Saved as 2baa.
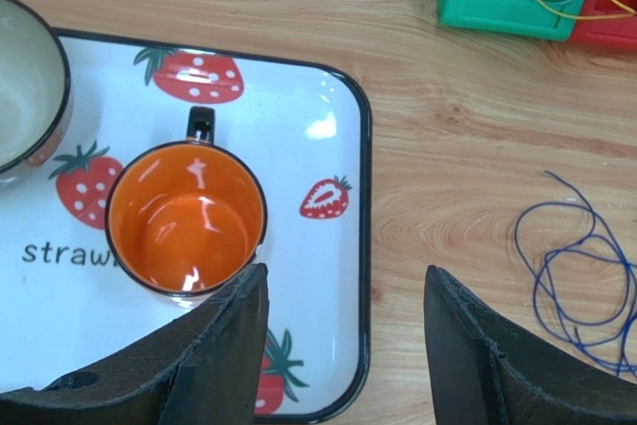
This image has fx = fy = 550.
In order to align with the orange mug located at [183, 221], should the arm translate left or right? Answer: Should be left.
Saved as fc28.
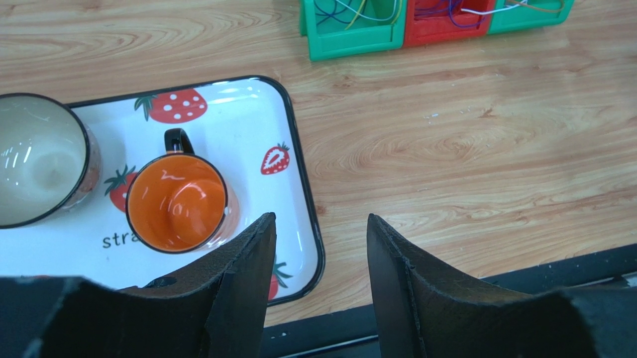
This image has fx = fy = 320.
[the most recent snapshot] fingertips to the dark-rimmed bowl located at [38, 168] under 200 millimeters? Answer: No
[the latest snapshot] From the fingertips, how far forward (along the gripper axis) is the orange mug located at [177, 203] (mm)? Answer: 126 millimeters ahead.
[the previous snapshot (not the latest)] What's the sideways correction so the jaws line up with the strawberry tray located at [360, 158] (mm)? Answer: That's 8 millimeters right.
